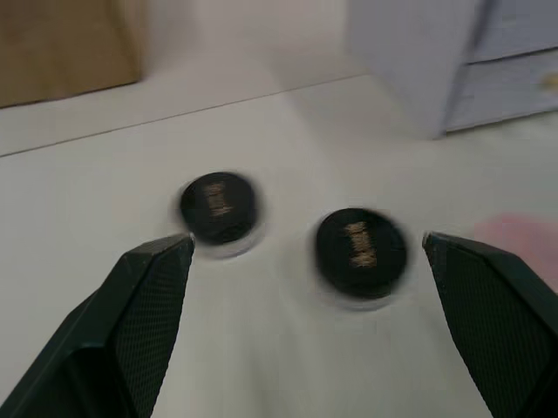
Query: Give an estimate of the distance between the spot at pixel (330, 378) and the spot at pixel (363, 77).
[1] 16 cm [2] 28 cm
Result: [2]
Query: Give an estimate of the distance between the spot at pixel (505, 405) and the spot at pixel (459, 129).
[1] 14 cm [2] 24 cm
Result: [2]
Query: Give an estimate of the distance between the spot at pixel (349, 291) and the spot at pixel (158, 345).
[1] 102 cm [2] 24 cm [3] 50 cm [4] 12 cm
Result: [4]
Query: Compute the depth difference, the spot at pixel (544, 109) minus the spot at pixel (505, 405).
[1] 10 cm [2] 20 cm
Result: [2]
